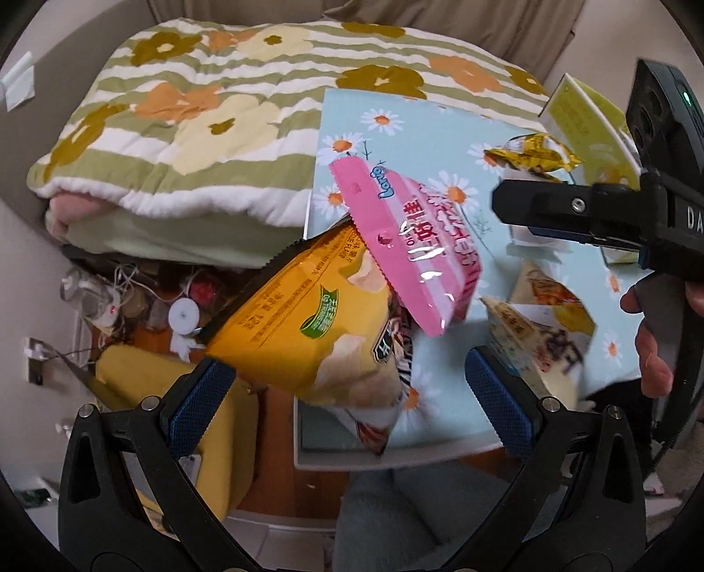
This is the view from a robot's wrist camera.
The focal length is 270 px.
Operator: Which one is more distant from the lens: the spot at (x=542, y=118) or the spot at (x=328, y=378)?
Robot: spot at (x=542, y=118)
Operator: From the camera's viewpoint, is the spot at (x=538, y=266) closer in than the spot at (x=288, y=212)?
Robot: Yes.
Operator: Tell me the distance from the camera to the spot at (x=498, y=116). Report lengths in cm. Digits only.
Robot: 66
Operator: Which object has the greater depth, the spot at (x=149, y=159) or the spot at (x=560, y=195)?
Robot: spot at (x=149, y=159)
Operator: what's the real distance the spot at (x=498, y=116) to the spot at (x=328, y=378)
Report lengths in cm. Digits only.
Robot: 90
